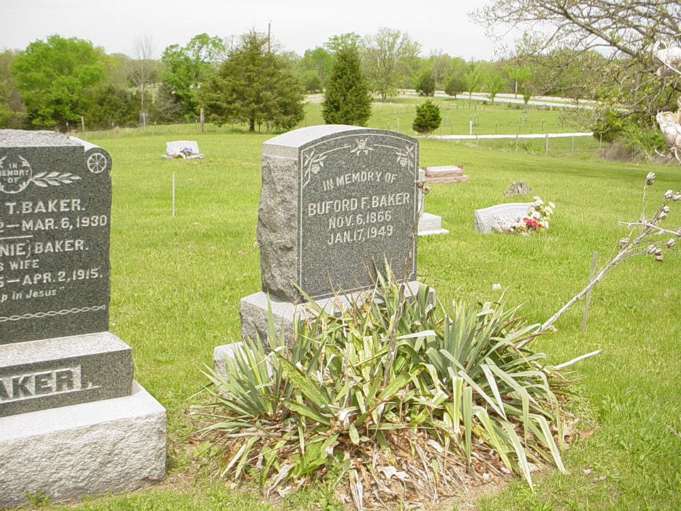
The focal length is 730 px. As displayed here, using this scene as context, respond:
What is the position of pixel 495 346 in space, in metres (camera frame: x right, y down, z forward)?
(1.11, 0.65, 5.20)

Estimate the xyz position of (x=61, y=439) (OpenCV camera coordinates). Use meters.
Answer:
(-1.66, 1.09, 4.30)

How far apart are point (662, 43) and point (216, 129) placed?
39.9 metres

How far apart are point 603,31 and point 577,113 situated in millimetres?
2667

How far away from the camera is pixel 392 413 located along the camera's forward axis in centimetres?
471

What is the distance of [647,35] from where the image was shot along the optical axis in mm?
19000

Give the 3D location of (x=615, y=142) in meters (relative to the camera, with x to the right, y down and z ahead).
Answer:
(13.36, -5.48, 35.25)

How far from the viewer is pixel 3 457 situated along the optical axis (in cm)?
414

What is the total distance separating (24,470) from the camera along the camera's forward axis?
166 inches

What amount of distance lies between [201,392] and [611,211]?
1271 centimetres

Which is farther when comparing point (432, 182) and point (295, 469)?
point (432, 182)

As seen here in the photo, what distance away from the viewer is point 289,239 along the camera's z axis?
20.0 feet

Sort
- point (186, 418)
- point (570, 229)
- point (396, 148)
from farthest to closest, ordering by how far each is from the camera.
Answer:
point (570, 229) → point (396, 148) → point (186, 418)

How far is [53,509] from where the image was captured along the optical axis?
14.0 feet

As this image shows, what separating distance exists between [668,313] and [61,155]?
700cm

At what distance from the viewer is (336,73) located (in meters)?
38.9

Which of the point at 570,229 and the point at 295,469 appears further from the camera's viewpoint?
the point at 570,229

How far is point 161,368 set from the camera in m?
6.49

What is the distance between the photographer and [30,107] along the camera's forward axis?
78.7m

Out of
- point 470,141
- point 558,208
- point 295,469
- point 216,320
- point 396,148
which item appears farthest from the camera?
point 470,141

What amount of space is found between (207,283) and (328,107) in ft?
103

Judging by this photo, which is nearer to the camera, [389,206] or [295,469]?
[295,469]

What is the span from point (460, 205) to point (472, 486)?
1150cm
